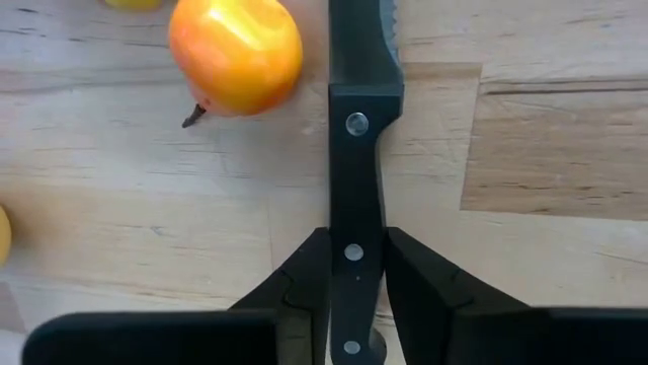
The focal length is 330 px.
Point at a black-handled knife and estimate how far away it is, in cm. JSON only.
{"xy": [356, 152], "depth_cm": 8.8}
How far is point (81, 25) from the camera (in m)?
0.10
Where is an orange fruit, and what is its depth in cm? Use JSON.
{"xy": [235, 53], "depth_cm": 6.7}
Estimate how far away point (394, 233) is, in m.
0.10
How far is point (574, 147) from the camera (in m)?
0.09
